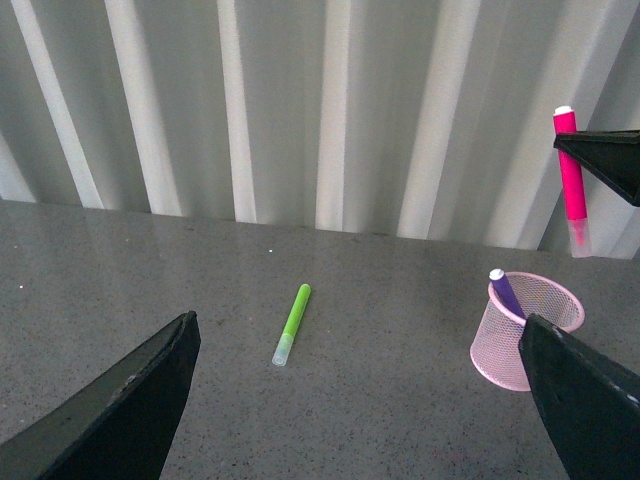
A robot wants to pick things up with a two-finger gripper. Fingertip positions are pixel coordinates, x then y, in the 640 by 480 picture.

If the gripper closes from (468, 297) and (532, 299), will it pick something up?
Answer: Yes

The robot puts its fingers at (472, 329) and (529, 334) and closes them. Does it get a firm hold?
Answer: Yes

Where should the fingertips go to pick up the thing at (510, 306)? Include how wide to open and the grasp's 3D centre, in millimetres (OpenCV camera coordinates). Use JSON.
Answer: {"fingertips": [[477, 285], [535, 336]], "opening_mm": 83, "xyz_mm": [189, 64, 407]}

